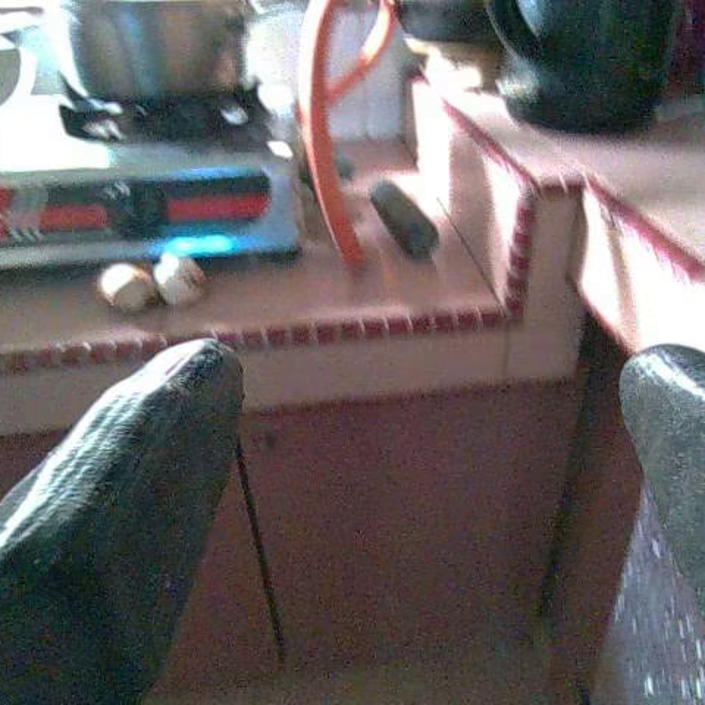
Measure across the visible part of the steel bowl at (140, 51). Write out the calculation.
Physical span ≈ 18.0 cm
Edges: (56, 51), (243, 51)
Apparent span = 243 - 56 = 187 px
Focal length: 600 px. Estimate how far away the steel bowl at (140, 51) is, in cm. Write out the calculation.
Depth = focal length · physical span / apparent span = 600 · 18.0 / 187 = 57.8 cm
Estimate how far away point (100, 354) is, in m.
0.447
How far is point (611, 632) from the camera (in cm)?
39.9
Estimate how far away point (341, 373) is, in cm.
48.6
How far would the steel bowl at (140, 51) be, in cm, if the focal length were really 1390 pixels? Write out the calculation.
Depth = focal length · physical span / apparent span = 1390 · 18.0 / 187 = 133.8 cm
